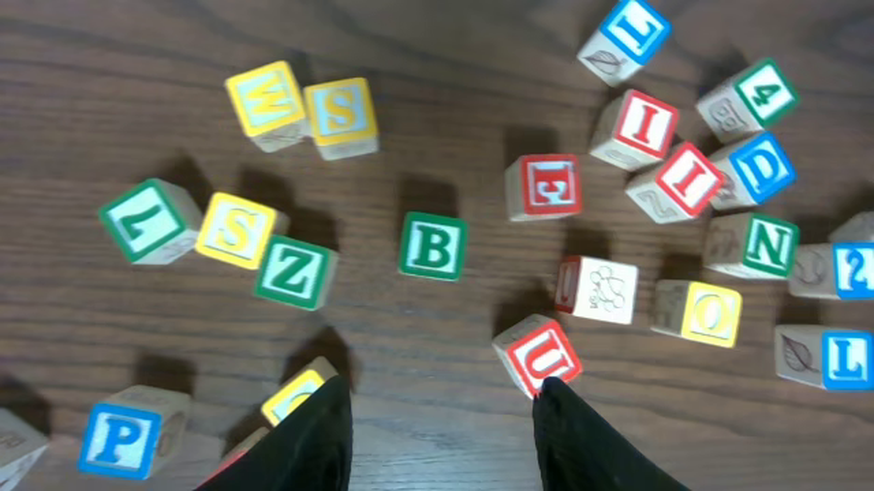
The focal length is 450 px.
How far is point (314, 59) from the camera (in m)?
0.243
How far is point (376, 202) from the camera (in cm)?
24.2
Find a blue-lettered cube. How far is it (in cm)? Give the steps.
Location: (754, 164)
Endpoints: (736, 143), (760, 204)
Span in pixels = sqrt((760 - 736)**2 + (204 - 143)**2) = 66 px
Real span ~ 3.5 cm
Distance from the camera = focal length * real span / span in pixels = 450 * 3.5 / 66 = 23.9 cm
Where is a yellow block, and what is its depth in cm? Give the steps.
Location: (714, 302)
Endpoints: (706, 343), (717, 287)
Span in pixels = sqrt((717 - 706)**2 + (343 - 287)**2) = 57 px
Real span ~ 3.0 cm
Distance from the camera = focal length * real span / span in pixels = 450 * 3.0 / 57 = 23.7 cm
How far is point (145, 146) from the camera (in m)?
0.231
